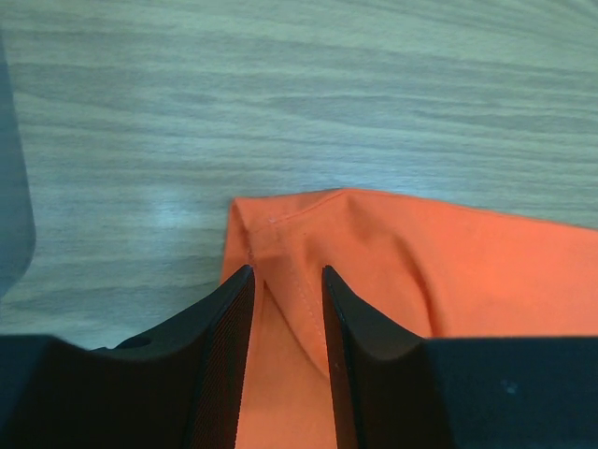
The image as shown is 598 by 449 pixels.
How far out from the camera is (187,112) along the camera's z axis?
162mm

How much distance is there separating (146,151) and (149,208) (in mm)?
25

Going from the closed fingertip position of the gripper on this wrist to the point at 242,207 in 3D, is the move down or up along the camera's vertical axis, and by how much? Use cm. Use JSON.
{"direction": "up", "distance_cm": 2.7}

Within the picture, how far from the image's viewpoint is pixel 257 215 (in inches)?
6.66

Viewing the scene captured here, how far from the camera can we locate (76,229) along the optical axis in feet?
0.51

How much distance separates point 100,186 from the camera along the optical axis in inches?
6.17

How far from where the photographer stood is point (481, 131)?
19.4 centimetres

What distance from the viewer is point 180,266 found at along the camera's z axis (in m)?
0.17

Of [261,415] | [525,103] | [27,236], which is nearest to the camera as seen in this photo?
[27,236]

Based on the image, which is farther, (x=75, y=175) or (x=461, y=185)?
(x=461, y=185)

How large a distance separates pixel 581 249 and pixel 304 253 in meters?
0.17

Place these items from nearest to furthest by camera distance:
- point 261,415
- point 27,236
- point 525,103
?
1. point 27,236
2. point 261,415
3. point 525,103

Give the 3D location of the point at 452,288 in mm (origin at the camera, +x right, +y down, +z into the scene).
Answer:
(80, 31, 193)

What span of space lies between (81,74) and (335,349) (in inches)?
5.93

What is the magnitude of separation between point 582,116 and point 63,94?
0.27 metres

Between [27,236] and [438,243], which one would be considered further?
[438,243]

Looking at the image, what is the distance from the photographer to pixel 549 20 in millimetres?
199

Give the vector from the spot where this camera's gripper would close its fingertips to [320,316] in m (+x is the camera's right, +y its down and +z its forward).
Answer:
(0.015, 0.026, 0.028)

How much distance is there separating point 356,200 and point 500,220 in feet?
0.28

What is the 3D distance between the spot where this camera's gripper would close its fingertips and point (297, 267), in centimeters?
2.5

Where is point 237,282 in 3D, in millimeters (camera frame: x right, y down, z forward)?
(-22, 18, 124)

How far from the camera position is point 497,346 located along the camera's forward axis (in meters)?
0.03

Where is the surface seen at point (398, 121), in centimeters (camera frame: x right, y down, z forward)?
(4.9, -5.5, 18.4)

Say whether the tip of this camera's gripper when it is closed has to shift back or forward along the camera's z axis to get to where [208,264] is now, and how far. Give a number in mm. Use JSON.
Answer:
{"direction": "forward", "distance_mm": 19}

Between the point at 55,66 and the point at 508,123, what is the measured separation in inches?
8.68

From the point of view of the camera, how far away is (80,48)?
0.15 m

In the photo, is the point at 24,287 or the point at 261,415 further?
the point at 261,415
